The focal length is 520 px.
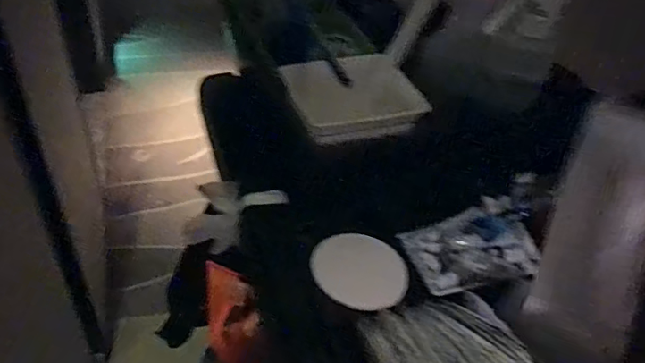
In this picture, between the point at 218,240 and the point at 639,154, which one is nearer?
the point at 639,154

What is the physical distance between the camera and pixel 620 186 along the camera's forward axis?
327 millimetres

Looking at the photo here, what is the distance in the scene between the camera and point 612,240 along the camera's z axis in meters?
0.34

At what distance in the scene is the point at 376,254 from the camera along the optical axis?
50.2 cm

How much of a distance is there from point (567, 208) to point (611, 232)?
0.03 meters

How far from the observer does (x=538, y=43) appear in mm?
531

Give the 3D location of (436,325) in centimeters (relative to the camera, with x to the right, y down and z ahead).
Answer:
(8.3, 10.8, 40.8)

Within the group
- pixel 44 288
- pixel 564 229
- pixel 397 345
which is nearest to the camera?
pixel 564 229

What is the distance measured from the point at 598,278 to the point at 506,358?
0.298ft

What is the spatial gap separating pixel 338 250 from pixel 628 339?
0.764 ft

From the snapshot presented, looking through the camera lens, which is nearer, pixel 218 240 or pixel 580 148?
pixel 580 148

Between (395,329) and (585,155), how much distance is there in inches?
7.01

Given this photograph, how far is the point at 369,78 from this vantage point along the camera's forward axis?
50.5cm

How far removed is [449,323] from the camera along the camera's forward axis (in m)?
0.41

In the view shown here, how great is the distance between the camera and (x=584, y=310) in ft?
1.14

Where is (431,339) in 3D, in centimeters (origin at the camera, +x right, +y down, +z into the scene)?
(7.9, 11.5, 40.0)

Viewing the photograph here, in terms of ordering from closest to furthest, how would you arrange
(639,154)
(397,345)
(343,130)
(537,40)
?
(639,154) < (397,345) < (343,130) < (537,40)

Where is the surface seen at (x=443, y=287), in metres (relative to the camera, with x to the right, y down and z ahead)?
(0.105, 0.093, 0.482)

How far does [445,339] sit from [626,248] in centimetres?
13.6

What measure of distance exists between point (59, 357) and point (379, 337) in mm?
421

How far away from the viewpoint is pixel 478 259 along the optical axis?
1.755 feet

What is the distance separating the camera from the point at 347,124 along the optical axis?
47.4 cm
